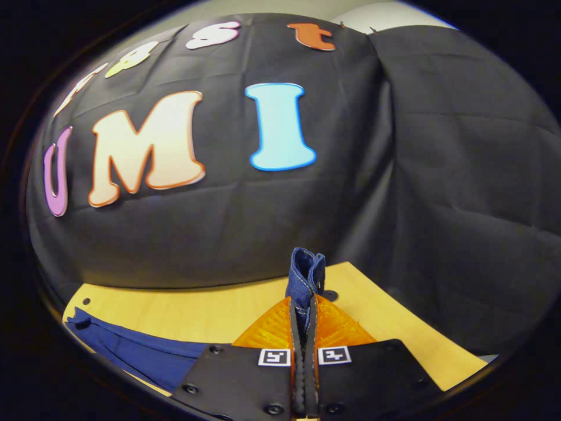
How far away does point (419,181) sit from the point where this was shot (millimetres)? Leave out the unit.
504
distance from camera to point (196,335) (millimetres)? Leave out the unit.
319
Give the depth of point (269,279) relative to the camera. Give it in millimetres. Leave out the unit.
576
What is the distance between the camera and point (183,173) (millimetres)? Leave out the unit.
426
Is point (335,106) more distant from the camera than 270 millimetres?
Yep.
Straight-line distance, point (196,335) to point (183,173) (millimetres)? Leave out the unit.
457
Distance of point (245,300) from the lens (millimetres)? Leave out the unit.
471
